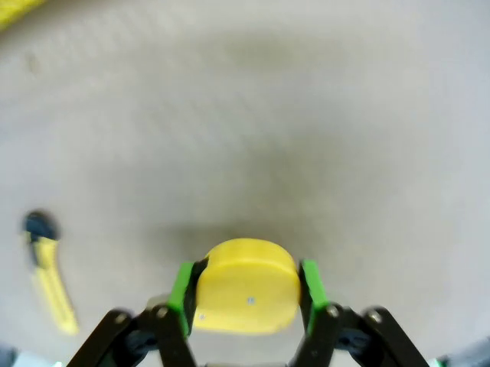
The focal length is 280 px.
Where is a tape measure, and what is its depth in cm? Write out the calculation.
Location: (246, 286)
Edges: (197, 282), (300, 290)
Size in pixels = √((300 − 197)² + (290 − 282)²) = 103 px
Physical size ≈ 5.0 cm
Depth = focal length × physical size / size in pixels = 280 × 5.0 / 103 = 13.6 cm
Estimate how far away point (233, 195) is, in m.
0.16
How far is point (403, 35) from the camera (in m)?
0.12
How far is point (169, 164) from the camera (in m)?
0.15
